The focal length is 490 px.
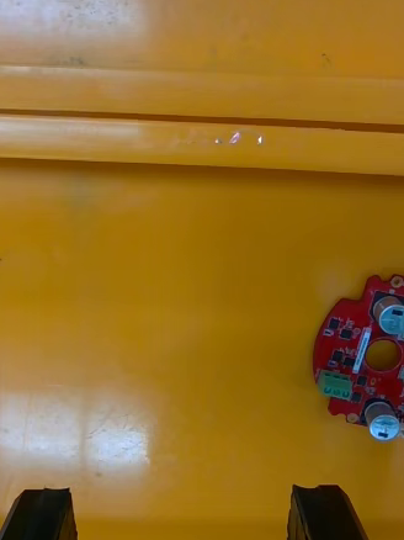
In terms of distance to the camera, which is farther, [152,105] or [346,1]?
[346,1]

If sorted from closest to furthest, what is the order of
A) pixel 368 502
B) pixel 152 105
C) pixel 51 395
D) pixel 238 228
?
pixel 152 105, pixel 238 228, pixel 51 395, pixel 368 502

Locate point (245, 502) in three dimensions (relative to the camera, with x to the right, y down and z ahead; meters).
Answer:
(0.028, 0.148, 0.308)

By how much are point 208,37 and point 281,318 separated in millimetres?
147

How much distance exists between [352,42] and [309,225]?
8.8 centimetres

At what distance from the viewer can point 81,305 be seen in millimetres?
261

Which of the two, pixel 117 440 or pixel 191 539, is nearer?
pixel 117 440

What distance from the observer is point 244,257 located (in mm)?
257

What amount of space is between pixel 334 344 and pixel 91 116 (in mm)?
179

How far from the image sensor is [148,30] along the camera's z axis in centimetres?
22.1

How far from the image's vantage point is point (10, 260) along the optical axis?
0.25 m

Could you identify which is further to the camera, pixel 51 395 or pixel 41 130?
pixel 51 395

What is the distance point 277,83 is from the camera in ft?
0.56

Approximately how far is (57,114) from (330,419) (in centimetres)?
22.8

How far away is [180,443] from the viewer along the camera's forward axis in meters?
0.29

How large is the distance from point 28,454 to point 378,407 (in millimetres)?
208

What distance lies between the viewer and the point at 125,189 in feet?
0.80

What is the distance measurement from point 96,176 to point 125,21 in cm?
7.2

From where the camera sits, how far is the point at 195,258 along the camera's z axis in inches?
10.07

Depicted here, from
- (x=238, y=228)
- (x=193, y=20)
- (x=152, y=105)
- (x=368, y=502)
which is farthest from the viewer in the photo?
(x=368, y=502)

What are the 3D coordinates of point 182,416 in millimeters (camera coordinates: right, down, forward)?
(-11, 86, 286)

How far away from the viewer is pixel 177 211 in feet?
0.81

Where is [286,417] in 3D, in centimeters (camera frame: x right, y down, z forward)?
(5.0, 8.8, 28.9)
